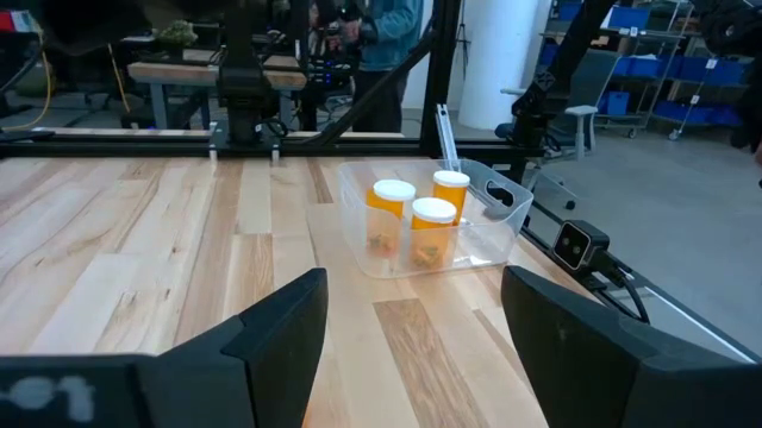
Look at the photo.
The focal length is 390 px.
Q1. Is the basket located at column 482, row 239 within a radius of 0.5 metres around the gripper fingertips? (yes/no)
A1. Yes.

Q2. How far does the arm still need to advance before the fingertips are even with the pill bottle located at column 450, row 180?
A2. Still 0.324 metres.

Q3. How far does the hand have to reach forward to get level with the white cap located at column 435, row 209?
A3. Estimated 0.279 metres.

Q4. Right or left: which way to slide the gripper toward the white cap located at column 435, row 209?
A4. Right, I think.

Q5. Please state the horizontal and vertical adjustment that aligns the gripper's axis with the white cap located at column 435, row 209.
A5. To center the white cap located at column 435, row 209 on the tool axis, the gripper moves 0.041 metres right and 0.072 metres down.

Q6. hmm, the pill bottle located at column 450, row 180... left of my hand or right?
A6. Right for the pill bottle located at column 450, row 180.

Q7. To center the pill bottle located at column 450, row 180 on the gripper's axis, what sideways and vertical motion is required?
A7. Move the gripper 0.063 metres right and 0.052 metres down.

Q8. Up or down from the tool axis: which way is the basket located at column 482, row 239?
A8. For pointing at the basket located at column 482, row 239, the required vertical shift in gripper coordinates is down.

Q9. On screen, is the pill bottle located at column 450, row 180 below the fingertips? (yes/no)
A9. No.

